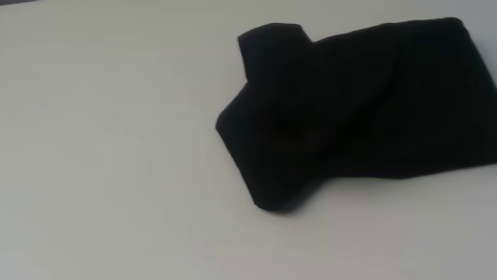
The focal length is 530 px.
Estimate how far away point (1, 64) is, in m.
0.558
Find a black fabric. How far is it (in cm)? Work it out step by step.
Pixel: (389, 101)
Edges: (217, 129), (486, 70)
Size in the image = √((486 - 217)² + (129 - 70)²) = 275 px
Actual size ≈ 25.2 cm
Depth = focal length · actual size / size in the image = 530 · 25.2 / 275 = 48.6 cm
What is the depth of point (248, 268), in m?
0.418
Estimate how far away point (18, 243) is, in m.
0.433
